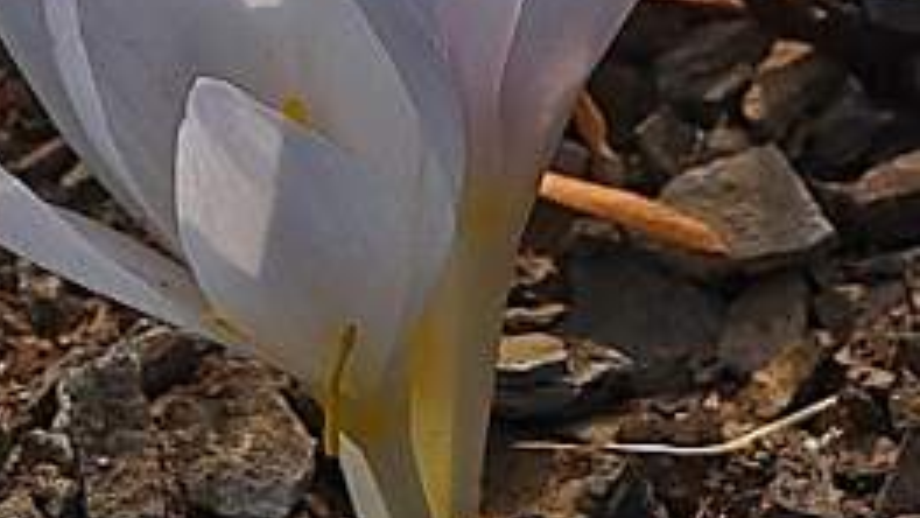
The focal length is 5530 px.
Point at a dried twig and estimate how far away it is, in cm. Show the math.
Pixel: (687, 449)
Opposite edges: (519, 449), (837, 404)
Span in the image = sqrt((837 - 519)^2 + (449 - 404)^2) = 321 px
Physical span: about 2.9 cm
Depth = focal length * physical span / span in the image = 5530 * 2.9 / 321 = 50.0 cm
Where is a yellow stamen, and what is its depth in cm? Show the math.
Pixel: (337, 386)
Opposite edges: (327, 453), (348, 323)
Span in the image = sqrt((348 - 327)^2 + (453 - 323)^2) = 132 px
Physical span: about 1.1 cm
Depth = focal length * physical span / span in the image = 5530 * 1.1 / 132 = 46.1 cm
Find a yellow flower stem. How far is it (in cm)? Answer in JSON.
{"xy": [463, 358], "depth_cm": 46.2}
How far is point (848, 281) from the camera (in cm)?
52.4
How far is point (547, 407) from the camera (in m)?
0.506
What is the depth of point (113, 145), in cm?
44.5
